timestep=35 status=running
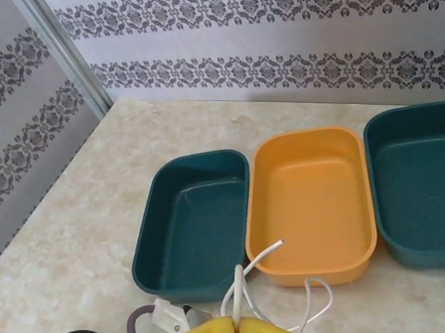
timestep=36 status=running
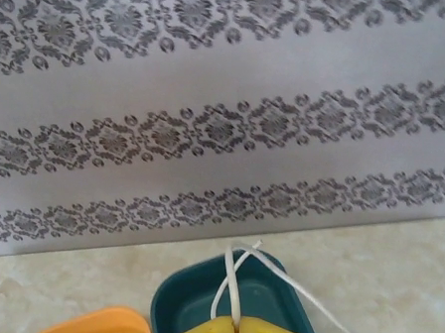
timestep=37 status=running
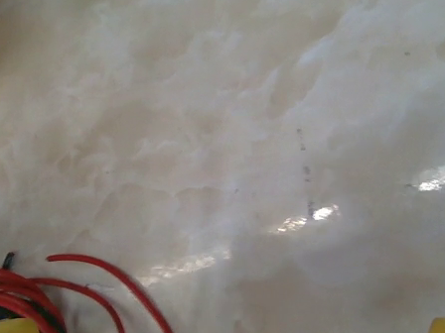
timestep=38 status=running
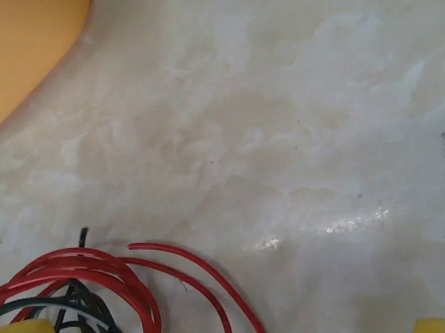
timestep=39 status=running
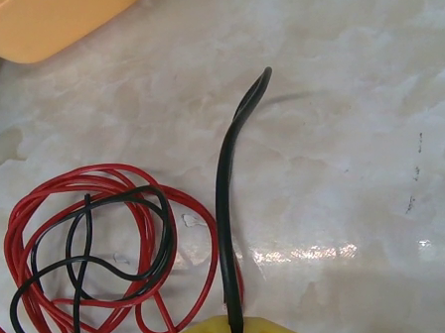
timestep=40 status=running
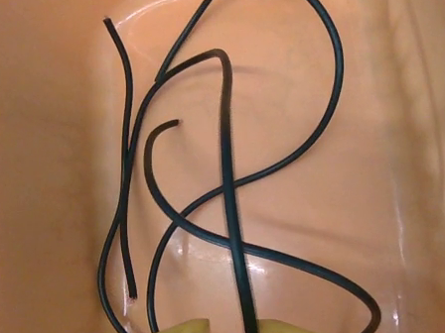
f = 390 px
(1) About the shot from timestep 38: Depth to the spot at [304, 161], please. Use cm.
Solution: 16.6
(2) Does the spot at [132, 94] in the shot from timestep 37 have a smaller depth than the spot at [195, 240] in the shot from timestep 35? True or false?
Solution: true
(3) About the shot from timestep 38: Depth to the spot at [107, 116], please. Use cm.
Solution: 21.3
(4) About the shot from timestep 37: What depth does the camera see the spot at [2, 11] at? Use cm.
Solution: 22.6
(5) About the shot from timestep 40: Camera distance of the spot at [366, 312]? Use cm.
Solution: 15.1
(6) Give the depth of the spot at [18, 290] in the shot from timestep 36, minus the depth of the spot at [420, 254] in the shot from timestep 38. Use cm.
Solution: 41.9
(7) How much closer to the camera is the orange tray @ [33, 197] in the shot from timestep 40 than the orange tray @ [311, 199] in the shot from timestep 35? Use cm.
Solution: 43.9
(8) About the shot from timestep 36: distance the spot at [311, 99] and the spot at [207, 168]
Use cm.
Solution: 14.9
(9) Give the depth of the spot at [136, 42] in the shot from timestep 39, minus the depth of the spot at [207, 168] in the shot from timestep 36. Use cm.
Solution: -21.4
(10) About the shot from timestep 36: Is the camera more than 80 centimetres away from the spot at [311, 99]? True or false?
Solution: false
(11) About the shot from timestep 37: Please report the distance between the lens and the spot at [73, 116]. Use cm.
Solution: 20.6
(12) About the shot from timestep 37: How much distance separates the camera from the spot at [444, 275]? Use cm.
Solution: 14.6
